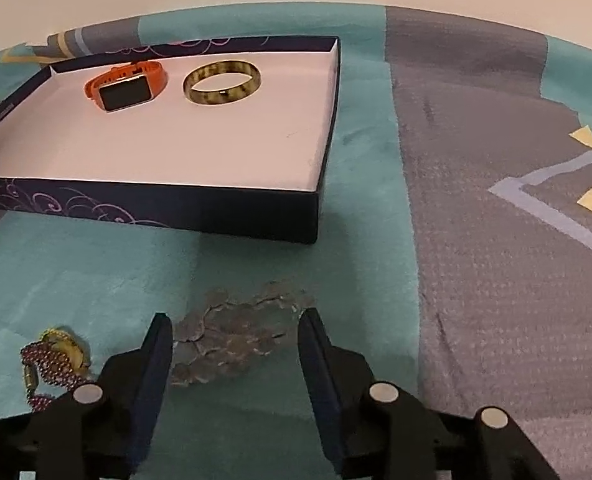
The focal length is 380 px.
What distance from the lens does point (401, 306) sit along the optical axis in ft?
0.504

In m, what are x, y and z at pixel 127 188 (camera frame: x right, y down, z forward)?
(-0.079, -0.025, 0.167)

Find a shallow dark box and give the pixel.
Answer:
(132, 206)

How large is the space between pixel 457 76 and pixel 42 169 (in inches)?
14.58

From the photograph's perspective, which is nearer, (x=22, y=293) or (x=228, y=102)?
(x=22, y=293)

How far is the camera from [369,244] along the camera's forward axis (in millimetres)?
176

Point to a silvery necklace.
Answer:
(238, 340)

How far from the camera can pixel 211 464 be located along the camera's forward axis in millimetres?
113

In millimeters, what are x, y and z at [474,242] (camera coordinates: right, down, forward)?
(89, 2, 174)

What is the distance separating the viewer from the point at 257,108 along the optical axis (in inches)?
10.14

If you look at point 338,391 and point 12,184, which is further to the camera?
point 12,184

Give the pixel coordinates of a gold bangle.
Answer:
(223, 83)

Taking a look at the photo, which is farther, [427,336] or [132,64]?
[132,64]

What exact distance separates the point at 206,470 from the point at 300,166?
0.163 meters

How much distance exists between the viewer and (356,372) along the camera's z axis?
9.1 centimetres

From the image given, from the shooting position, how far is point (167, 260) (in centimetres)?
17.4

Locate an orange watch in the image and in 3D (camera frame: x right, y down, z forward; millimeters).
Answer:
(124, 88), at (-132, -120, 261)

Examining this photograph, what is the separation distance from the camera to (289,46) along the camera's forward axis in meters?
0.281

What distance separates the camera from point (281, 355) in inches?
5.58

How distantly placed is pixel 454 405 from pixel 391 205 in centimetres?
10.5
